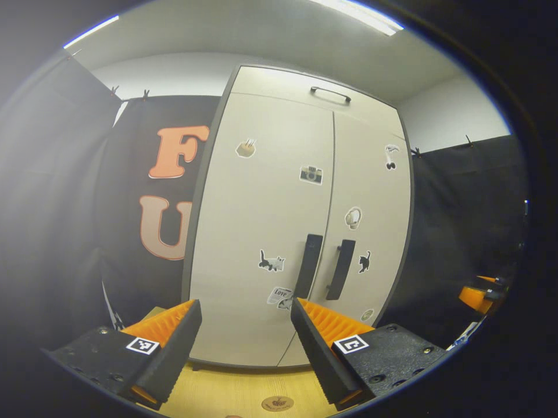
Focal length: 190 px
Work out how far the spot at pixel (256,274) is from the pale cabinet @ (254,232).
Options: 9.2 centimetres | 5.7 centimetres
9.2 centimetres
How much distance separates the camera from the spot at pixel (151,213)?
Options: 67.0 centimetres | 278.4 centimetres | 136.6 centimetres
67.0 centimetres
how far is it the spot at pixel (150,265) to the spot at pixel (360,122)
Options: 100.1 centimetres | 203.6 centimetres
100.1 centimetres
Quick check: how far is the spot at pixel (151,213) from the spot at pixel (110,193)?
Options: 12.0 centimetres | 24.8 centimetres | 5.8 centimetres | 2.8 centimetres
24.8 centimetres
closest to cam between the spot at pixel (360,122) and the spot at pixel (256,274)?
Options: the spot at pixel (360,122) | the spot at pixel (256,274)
the spot at pixel (256,274)
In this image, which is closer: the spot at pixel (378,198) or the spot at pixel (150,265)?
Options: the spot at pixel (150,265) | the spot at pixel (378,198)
the spot at pixel (378,198)
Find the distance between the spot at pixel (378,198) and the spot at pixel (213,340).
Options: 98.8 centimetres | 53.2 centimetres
53.2 centimetres
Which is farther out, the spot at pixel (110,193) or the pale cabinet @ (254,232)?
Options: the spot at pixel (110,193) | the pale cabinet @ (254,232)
the spot at pixel (110,193)
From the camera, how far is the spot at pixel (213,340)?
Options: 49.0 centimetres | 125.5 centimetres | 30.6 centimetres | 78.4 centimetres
30.6 centimetres
